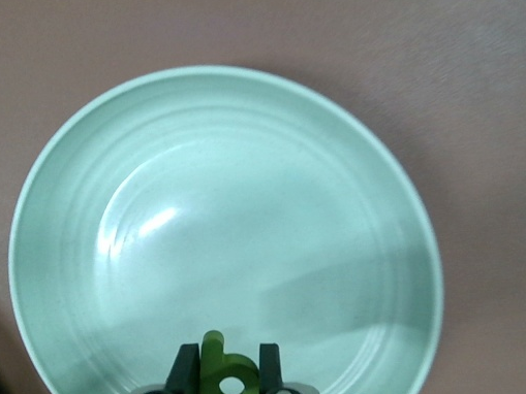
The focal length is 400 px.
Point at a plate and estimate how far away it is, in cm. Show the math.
Pixel: (210, 196)
Edges: (11, 236), (435, 242)
Size in the image = √((435 − 11)² + (242 − 236)²) = 424 px
Physical size ≈ 19.0 cm
Depth = focal length × physical size ÷ size in the image = 400 × 19.0 ÷ 424 = 17.9 cm
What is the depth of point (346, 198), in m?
0.179
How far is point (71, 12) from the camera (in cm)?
19.5
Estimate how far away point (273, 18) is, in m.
0.179
